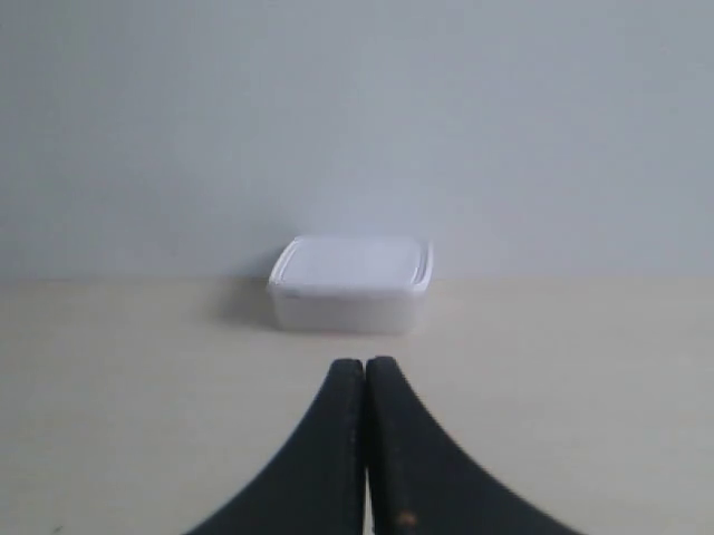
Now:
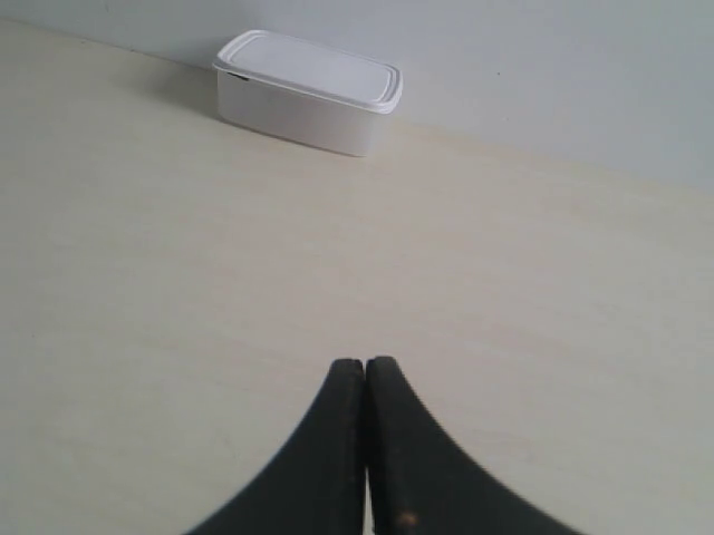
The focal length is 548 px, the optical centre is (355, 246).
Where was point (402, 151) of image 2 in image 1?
[445, 315]
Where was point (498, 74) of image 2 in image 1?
[513, 226]
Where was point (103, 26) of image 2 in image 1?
[171, 266]
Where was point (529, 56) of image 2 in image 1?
[537, 206]
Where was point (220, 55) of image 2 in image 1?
[272, 276]
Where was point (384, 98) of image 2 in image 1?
[417, 278]
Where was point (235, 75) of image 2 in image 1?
[288, 296]
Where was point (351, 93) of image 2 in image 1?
[386, 282]
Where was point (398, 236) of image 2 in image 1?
[459, 412]
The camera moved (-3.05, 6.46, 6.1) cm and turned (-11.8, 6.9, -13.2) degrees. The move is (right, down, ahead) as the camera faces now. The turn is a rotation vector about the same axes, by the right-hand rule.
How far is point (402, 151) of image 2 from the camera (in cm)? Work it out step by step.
Same point in image 1: (445, 315)
Lens distortion: small
Without the rotation = (445, 315) rotated by (11.8, -6.9, 13.2) degrees = (373, 213)
Parallax in y = 213 - 151 = 62 px
Pixels from centre = 213 - 246 = -33 px
Depth = (focal length · move down - pixels from centre · move ahead) / parallax = (548 · 6.46 - (-33) · 6.1) / 62 = (3540.08 - (-201.3)) / 62 = 3741.38 / 62 = 60.3 cm
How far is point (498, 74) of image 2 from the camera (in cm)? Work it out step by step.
Same point in image 1: (513, 226)
Lens distortion: small
Without the rotation = (513, 226) rotated by (11.8, -6.9, 13.2) degrees = (460, 143)
Parallax in y = 143 - 74 = 69 px
Pixels from centre = 143 - 246 = -103 px
Depth = (focal length · move down - pixels from centre · move ahead) / parallax = (548 · 6.46 - (-103) · 6.1) / 69 = (3540.08 - (-628.3)) / 69 = 4168.38 / 69 = 60.4 cm
